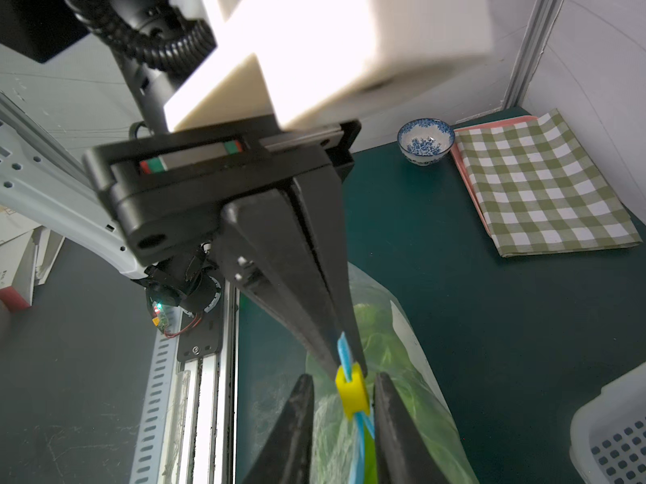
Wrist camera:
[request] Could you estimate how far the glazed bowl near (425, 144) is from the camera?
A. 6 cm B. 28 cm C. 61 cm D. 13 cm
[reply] C. 61 cm
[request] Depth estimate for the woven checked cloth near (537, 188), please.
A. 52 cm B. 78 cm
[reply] A. 52 cm
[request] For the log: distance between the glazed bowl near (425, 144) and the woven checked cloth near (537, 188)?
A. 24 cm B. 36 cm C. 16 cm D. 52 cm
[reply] A. 24 cm
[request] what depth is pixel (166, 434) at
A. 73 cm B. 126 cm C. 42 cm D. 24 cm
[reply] C. 42 cm
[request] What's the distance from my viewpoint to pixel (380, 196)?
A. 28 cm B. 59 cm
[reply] B. 59 cm
